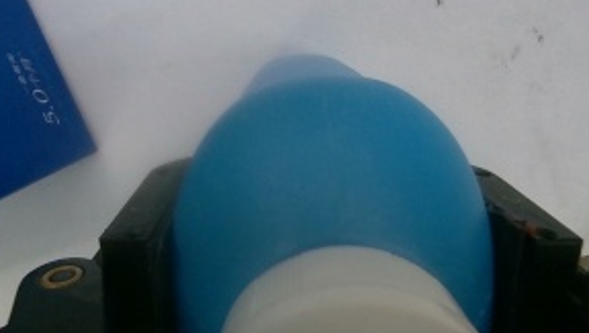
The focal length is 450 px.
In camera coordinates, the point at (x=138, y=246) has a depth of 7.1 centimeters.
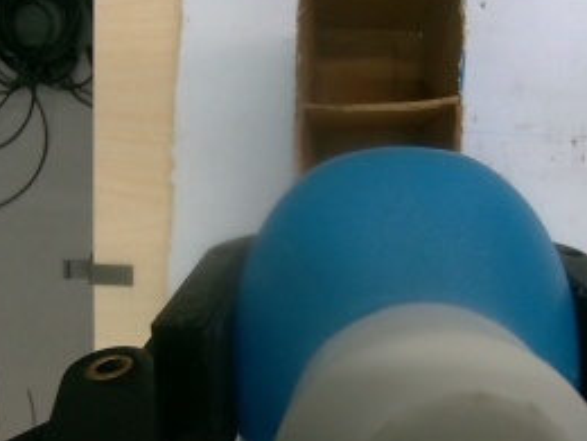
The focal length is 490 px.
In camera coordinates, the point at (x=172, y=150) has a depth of 49.8 centimeters.
